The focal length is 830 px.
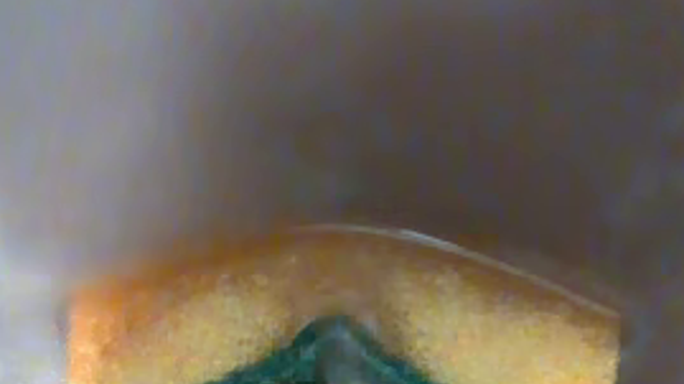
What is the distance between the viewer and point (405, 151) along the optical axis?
0.285 ft

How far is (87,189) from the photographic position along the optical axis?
92 millimetres

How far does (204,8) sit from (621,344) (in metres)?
0.06

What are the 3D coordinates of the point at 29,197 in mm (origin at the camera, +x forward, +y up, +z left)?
(93, -1, 35)

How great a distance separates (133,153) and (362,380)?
0.04 m

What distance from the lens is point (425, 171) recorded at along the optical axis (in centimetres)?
8.7

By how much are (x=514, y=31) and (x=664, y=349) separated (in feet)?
0.12

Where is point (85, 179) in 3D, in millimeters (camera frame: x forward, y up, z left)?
(92, 1, 28)

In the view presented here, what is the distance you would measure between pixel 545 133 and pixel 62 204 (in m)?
0.05

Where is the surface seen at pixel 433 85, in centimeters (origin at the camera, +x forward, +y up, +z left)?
(8.5, 1.1, -0.9)

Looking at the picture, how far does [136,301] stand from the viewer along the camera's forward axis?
9.3 cm

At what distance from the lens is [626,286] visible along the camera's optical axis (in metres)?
0.09

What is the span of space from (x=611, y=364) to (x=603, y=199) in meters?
0.02

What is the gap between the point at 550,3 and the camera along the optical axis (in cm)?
8.2

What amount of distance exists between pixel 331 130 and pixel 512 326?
2.9 centimetres

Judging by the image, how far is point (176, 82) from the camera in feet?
0.29

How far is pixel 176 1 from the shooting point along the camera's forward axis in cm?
8.6

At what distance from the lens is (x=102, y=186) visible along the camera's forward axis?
0.09m
